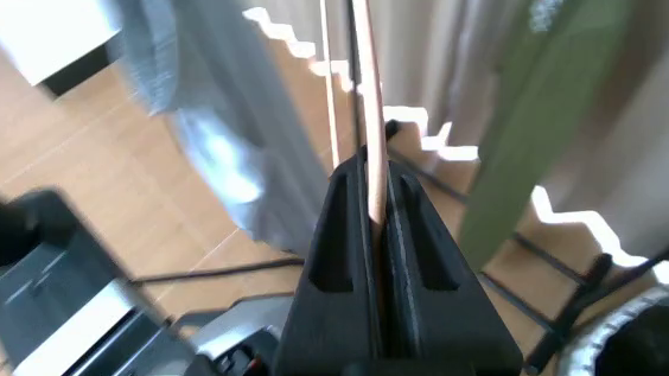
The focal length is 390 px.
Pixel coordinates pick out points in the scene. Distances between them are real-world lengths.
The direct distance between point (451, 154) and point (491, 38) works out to 41 centimeters.
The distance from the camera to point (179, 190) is 130 centimeters.
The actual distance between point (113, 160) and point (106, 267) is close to 110 centimeters.
